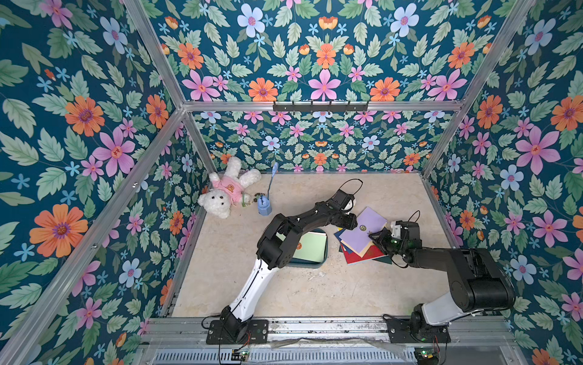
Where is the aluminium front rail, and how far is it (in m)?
(356, 337), 0.745 m
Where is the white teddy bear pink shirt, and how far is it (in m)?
(224, 192), 1.019 m
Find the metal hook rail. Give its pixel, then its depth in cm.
(329, 107), 93.9 cm
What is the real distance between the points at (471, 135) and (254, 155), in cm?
100.0
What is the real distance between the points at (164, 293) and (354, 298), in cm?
73.2
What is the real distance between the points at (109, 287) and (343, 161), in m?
1.049
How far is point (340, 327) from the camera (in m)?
0.764
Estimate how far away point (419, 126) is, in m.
1.047
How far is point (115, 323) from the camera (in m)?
0.653
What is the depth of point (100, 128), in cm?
60.7
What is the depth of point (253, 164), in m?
1.219
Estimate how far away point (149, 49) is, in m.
0.765
